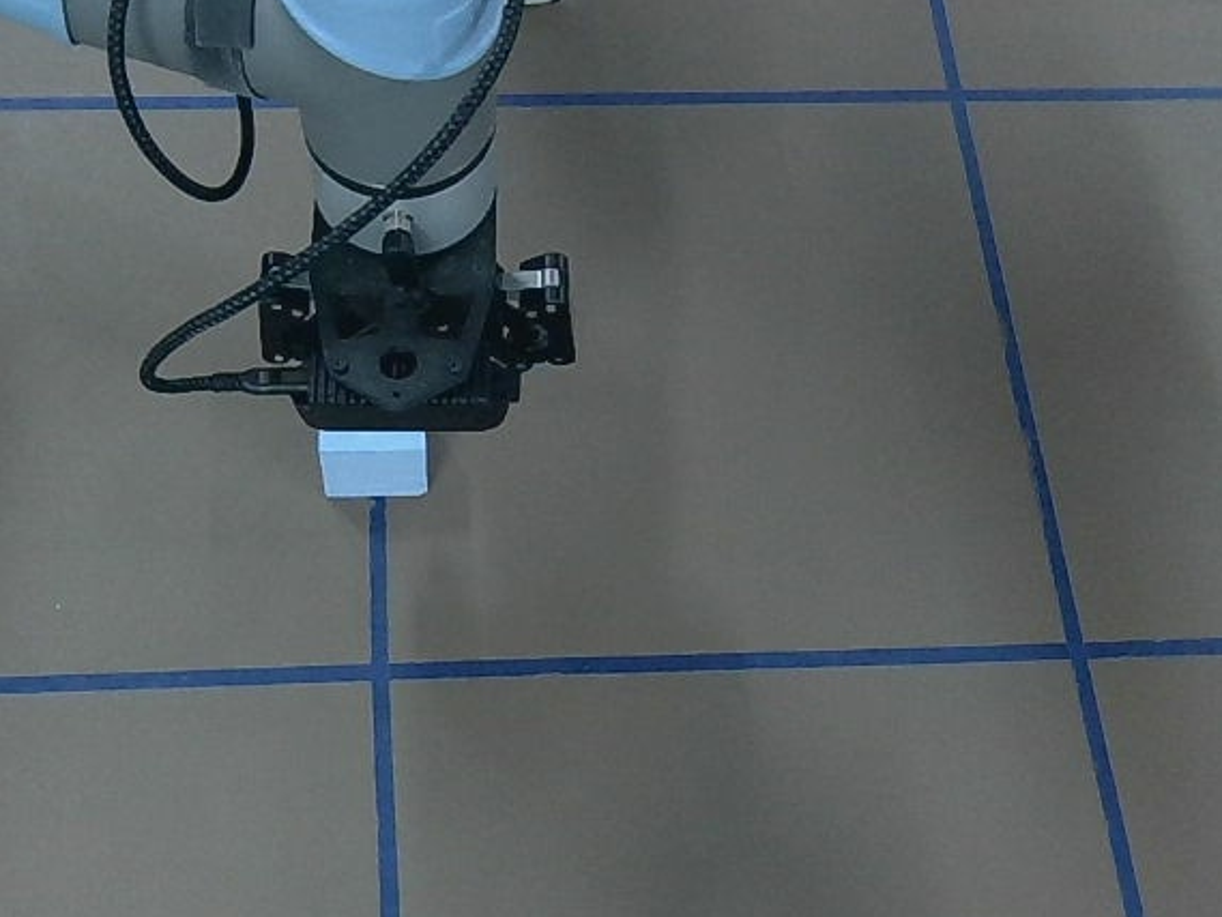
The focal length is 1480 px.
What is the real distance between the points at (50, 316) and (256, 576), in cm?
22.0
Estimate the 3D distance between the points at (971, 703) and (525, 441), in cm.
29.8
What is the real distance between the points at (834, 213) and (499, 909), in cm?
50.0
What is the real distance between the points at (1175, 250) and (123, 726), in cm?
73.1
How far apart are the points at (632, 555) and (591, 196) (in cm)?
25.4
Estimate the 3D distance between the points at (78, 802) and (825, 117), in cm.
65.3
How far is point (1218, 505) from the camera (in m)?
0.896
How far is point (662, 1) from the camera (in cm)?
104.4
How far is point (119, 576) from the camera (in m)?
0.846
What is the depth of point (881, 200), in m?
0.985
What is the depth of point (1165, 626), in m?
0.869
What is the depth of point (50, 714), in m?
0.812
